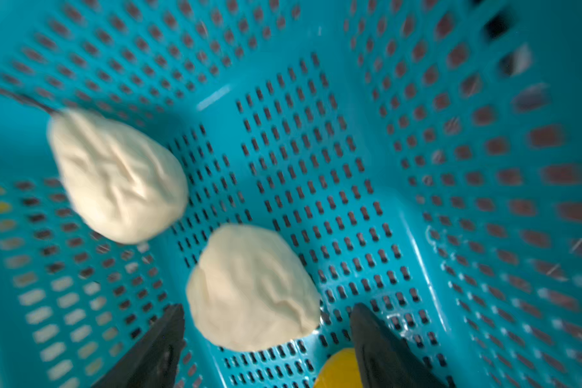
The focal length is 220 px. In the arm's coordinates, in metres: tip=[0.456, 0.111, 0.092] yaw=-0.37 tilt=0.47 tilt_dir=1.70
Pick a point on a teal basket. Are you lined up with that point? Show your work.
Teal basket: pixel (371, 128)
Spot straight below the gripper: (281, 278)
Gap right in the picture ≈ 0.054 m
Gap up in the picture ≈ 0.087 m
Picture right, in the arm's axes = (cos(yaw), sin(yaw)) = (cos(-0.37), sin(-0.37)) = (0.932, -0.362)
Picture up, in the arm's axes = (-sin(yaw), cos(yaw)) = (0.362, 0.932)
Move = gap right × picture right + gap up × picture up = 0.054 × (0.932, -0.362) + 0.087 × (0.362, 0.932) = (0.082, 0.062) m
New position = tip + move = (0.456, 0.111) + (0.082, 0.062) = (0.538, 0.173) m
Distance to move = √(0.082² + 0.062²) = 0.103 m
Lined up (within 0.02 m)? 0.103 ≥ 0.02, so no
